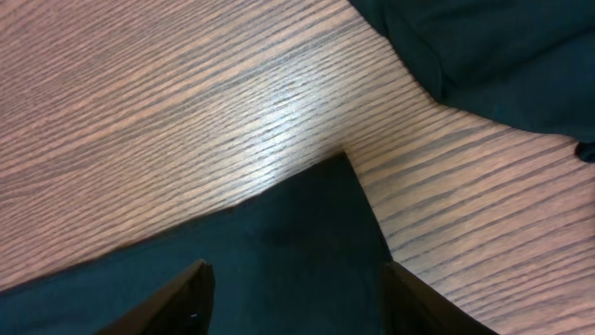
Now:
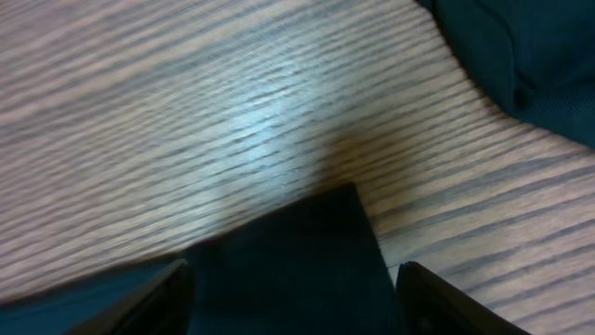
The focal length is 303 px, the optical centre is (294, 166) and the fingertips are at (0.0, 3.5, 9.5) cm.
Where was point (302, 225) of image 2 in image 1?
[313, 183]
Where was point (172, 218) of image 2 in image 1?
[228, 184]
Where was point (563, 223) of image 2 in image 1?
[484, 171]
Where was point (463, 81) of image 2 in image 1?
[412, 82]
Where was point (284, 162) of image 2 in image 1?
[300, 142]
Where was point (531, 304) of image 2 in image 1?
[467, 225]
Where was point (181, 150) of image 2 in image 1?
[232, 139]
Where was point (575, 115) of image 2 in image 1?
[482, 99]
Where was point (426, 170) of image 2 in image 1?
[392, 142]
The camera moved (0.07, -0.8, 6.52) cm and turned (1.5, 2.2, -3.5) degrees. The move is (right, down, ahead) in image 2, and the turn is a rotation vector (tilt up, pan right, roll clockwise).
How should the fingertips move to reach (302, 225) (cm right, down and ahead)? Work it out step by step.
In image 1: (313, 183)
Lens distortion: small
Corrected for the turn = (313, 183) rotated by (-1.5, -2.2, 3.5) degrees = (300, 192)
Shift in y = 192 - 225 = -33 px
Pixels from centre = 192 - 166 = 26 px
Depth = (focal length * move down - pixels from centre * move ahead) / shift = (303 * (-0.8) - 26 * 6.52) / (-33) = (-242.4 - 169.52) / (-33) = -411.92 / (-33) = 12.5 cm
Right of the camera = (x - centre x) * depth / focal length = (302 - 294) * 12.5 / 303 = 0.3 cm
Down from the camera = (y - centre y) * depth / focal length = (225 - 166) * 12.5 / 303 = 2.4 cm
From the fingertips = (right, down, depth) - fingertips = (0.3, 2.4, 12.5) - (0.0, 3.5, 9.5) = (0.3, -1.1, 3.0) cm
Between the fingers? no
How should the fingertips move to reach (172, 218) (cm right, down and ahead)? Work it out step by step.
In image 1: (228, 184)
Lens distortion: small
Corrected for the turn = (228, 184) rotated by (-1.5, -2.2, 3.5) degrees = (214, 188)
Shift in x = 214 - 172 = 42 px
Pixels from centre = 214 - 294 = -80 px
Depth = (focal length * move right - pixels from centre * move ahead) / shift = (303 * 0.07 - (-80) * 6.52) / 42 = (21.21 - (-521.6)) / 42 = 542.81 / 42 = 12.9 cm
Right of the camera = (x - centre x) * depth / focal length = (172 - 294) * 12.9 / 303 = -5.2 cm
Down from the camera = (y - centre y) * depth / focal length = (218 - 166) * 12.9 / 303 = 2.2 cm
From the fingertips = (right, down, depth) - fingertips = (-5.2, 2.2, 12.9) - (0.0, 3.5, 9.5) = (-5.2, -1.3, 3.4) cm
Between the fingers? no
